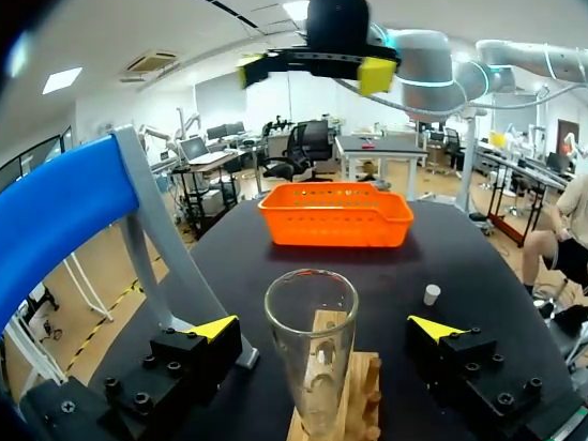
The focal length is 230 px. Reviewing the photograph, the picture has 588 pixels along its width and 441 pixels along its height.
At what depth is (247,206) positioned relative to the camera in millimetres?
694

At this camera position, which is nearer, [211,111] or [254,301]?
[254,301]

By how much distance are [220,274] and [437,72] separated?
52.0 cm

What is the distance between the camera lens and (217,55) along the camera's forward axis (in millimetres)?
3171

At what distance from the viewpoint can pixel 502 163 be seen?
148.0 centimetres

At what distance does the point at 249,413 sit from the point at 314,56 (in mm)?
380

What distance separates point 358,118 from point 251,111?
2.513 m

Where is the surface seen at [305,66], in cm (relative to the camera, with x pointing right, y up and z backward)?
(0.7, 16.8, -20.7)

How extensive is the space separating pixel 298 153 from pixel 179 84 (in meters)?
4.497

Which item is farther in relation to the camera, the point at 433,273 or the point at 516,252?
the point at 516,252

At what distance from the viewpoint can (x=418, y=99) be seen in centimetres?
30.3

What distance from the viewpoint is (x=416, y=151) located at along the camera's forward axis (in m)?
1.513

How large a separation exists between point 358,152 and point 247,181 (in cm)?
262.5

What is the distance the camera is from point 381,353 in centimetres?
22.1

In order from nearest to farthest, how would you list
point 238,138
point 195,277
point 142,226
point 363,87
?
point 363,87 → point 142,226 → point 195,277 → point 238,138

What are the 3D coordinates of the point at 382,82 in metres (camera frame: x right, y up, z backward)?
(0.060, 0.100, -0.132)

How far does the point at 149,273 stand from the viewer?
23.6 centimetres

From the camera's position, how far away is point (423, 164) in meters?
4.080

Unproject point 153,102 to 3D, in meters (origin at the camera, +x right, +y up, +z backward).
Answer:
(-3.437, 2.858, -4.143)

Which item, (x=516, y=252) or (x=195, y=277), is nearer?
(x=195, y=277)

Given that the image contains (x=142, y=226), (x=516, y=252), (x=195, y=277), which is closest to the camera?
(x=142, y=226)

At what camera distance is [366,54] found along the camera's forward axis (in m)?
0.176

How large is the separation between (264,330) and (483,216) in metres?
2.428
